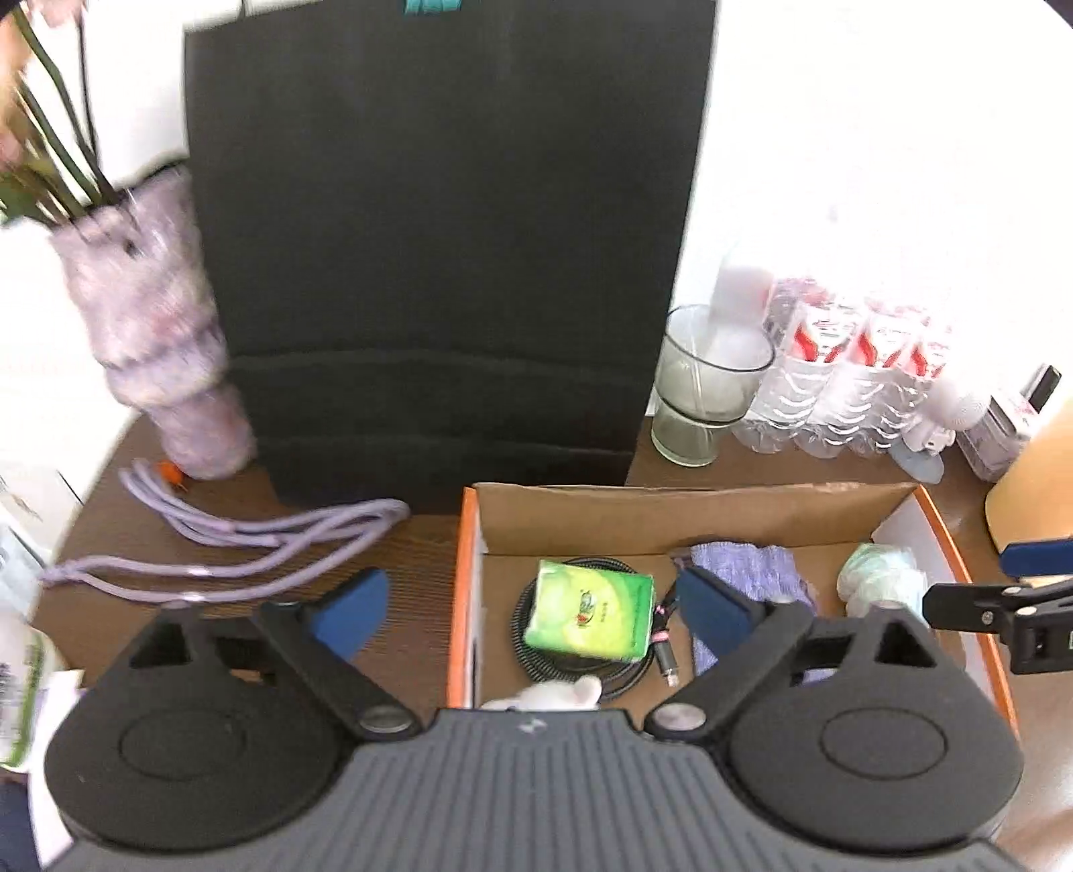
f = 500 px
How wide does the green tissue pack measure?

6.5 cm

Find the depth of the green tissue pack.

26.0 cm

